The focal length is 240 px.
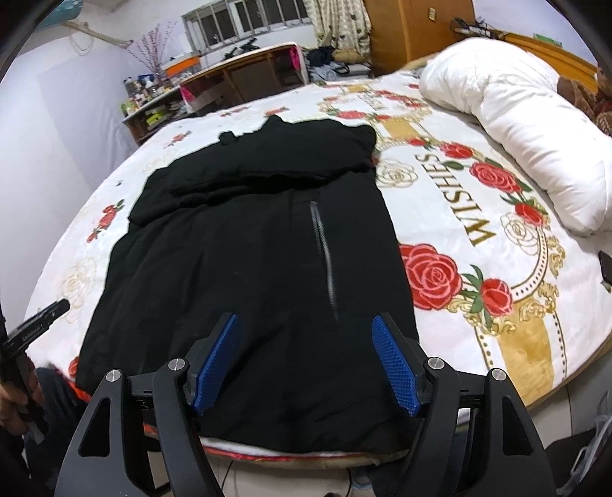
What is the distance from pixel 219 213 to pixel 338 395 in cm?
28.9

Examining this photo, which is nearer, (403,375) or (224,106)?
(403,375)

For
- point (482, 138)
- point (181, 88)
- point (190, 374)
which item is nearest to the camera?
point (190, 374)

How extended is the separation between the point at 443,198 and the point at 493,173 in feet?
0.599

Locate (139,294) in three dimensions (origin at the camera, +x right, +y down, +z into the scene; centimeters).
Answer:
(-21.1, 4.8, 24.5)

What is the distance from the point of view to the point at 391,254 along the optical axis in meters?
0.238

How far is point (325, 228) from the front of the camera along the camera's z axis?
10.59 inches

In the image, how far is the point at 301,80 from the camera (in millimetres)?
1366

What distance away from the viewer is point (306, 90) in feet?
3.347

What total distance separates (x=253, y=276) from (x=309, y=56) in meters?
1.876

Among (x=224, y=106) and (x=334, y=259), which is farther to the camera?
(x=224, y=106)

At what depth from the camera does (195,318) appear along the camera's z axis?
0.216 metres

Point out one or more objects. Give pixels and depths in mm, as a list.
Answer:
- bed (479, 183): 332 mm

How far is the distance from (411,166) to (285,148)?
0.241m

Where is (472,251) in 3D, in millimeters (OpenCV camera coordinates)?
(218, -7, 249)

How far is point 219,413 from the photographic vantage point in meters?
0.165

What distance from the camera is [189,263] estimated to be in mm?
267

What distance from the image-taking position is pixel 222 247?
0.277m
